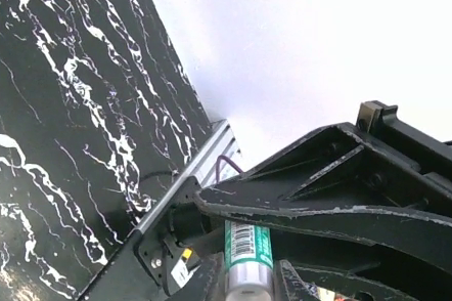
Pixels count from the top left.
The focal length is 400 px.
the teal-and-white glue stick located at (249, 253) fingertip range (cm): 0.5
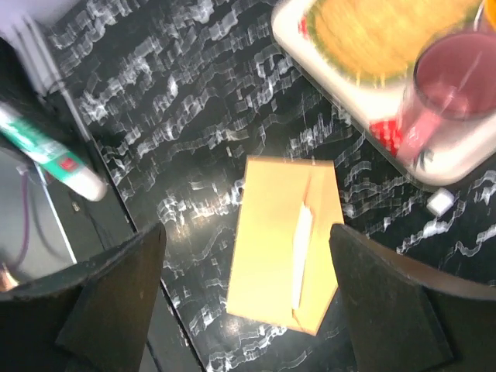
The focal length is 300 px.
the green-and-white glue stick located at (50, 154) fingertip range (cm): 14.7
